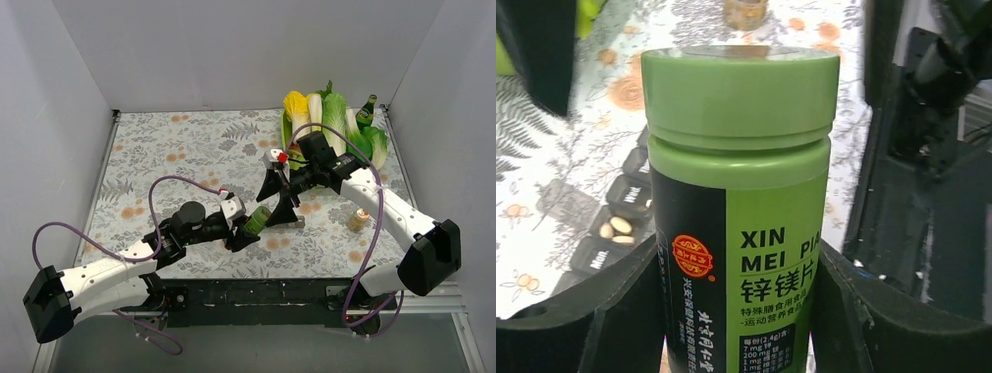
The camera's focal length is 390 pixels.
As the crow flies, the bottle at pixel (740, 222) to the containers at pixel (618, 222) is 24.4 cm.
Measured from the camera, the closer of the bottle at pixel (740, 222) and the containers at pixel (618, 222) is the bottle.
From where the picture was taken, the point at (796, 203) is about 9.1 cm away.
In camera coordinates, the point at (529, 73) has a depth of 10.1 cm.
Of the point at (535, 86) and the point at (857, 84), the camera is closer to the point at (535, 86).
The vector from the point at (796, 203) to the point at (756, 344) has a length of 4.3 cm.
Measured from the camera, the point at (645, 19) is 43.2 cm away.
